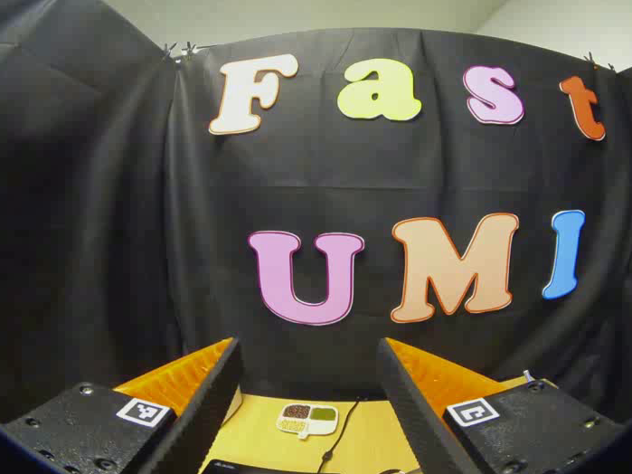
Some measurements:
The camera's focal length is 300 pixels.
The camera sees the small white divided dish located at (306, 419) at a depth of 63.5cm.
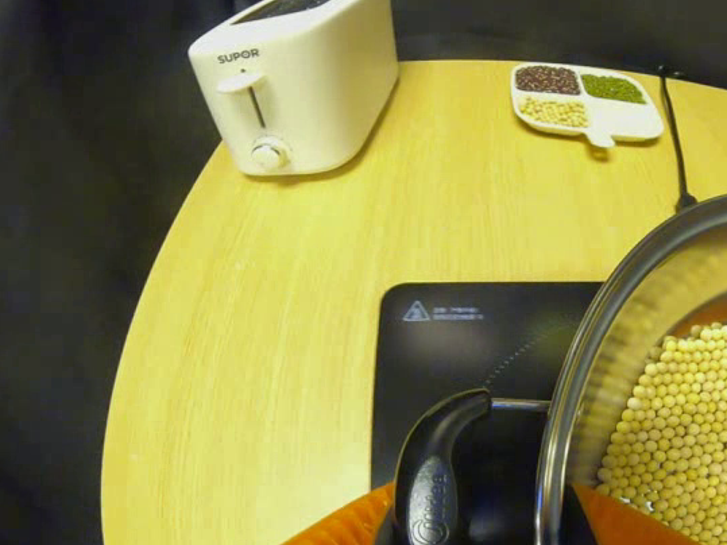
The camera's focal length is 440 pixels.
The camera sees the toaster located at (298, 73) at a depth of 27.2cm.
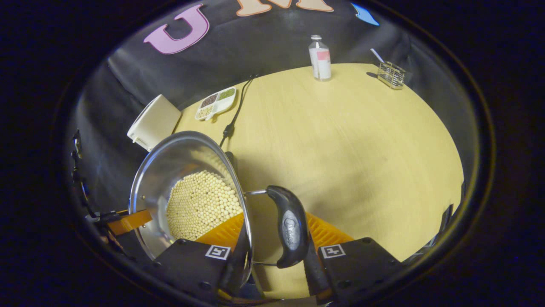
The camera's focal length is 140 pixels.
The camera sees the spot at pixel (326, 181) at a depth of 22.2cm.
